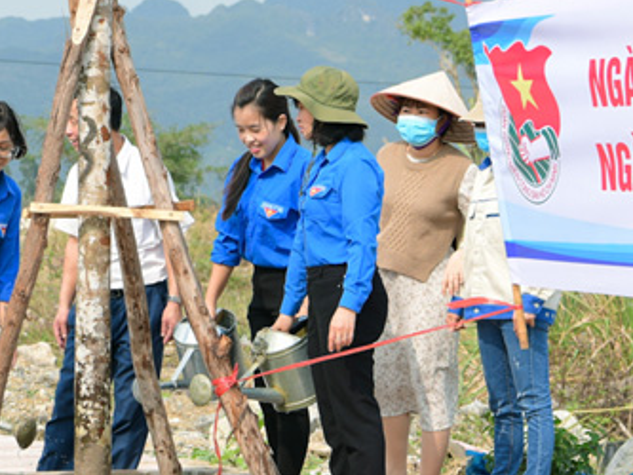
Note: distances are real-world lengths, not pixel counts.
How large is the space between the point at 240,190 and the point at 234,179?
0.10m

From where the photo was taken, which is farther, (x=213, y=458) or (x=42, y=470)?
(x=213, y=458)

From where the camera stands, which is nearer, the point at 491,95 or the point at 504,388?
the point at 491,95

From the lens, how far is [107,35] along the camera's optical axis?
797cm

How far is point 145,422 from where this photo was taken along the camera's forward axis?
8.78 m

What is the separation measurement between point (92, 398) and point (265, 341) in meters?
0.81

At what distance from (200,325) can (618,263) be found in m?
2.29

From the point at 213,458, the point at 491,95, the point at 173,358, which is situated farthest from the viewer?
the point at 173,358

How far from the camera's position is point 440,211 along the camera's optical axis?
30.0ft

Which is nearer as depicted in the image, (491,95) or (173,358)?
(491,95)

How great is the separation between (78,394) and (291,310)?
98 centimetres

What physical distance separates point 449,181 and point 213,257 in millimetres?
1122

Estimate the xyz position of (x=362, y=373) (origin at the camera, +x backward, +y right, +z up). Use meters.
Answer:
(-8.33, 0.18, -0.55)

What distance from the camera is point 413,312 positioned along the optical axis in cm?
913

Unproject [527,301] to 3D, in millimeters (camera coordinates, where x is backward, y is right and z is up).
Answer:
(-8774, 899, -272)

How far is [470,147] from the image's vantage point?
940 cm

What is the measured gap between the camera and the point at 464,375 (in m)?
13.8

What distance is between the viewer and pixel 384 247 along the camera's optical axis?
9.20 metres

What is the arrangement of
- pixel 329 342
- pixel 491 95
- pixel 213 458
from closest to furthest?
pixel 491 95, pixel 329 342, pixel 213 458

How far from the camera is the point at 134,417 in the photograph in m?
8.89

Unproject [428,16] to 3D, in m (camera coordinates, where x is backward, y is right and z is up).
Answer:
(-64.13, 3.51, 6.97)

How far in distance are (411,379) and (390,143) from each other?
1.07 m

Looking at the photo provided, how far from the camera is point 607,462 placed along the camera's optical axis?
1035cm
